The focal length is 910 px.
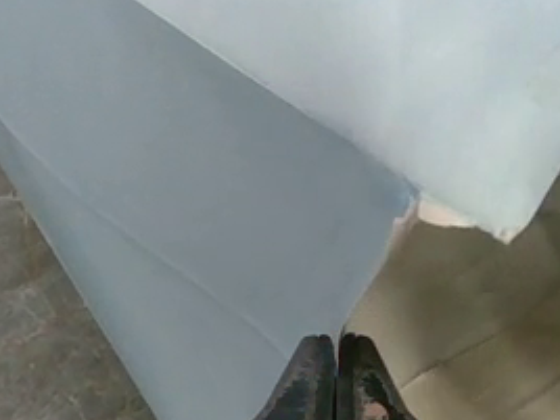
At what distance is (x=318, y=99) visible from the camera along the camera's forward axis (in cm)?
13.9

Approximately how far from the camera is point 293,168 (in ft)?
0.469

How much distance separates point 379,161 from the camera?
12.9 centimetres

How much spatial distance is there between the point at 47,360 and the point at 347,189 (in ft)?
0.729

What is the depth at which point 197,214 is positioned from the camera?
16.3 centimetres

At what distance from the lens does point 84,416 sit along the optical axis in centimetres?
32.6

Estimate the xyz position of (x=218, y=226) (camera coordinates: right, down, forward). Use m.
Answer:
(-0.010, 0.003, 0.160)

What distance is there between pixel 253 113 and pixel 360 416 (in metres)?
0.059

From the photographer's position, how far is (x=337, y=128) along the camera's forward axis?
0.443 feet

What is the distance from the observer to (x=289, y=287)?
0.489ft

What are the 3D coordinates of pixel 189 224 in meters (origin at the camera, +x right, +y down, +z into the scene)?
(-0.016, 0.003, 0.166)

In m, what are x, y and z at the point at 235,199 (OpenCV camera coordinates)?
(-0.007, -0.002, 0.155)

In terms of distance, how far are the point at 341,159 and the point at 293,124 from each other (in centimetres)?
1.2

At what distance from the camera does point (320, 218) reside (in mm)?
139

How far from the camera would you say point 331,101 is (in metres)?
0.137
